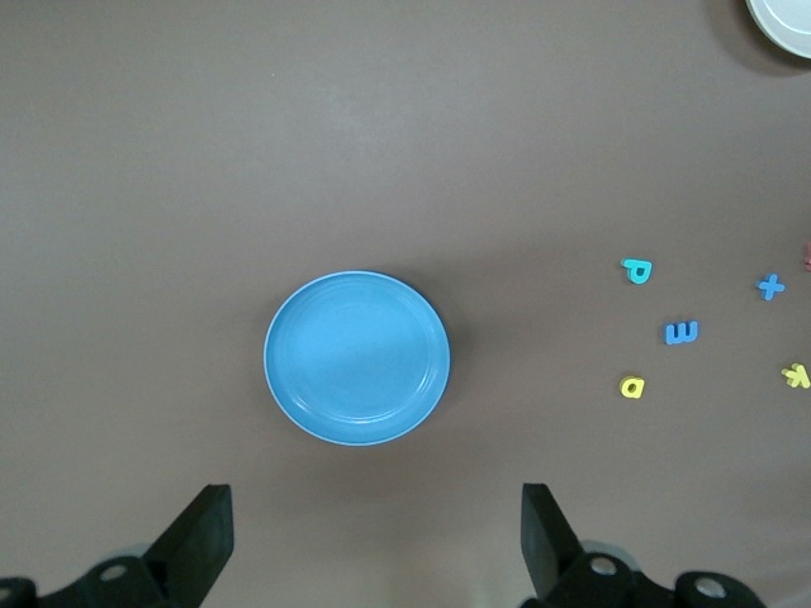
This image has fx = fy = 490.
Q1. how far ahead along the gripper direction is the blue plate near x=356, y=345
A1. 14.8 in

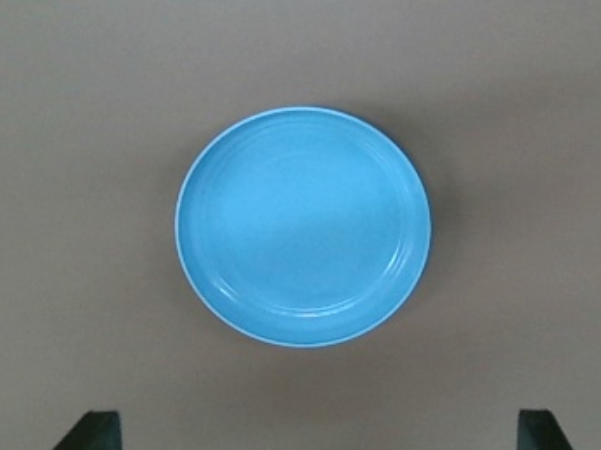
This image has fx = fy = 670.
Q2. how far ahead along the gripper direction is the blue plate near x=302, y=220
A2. 14.8 in

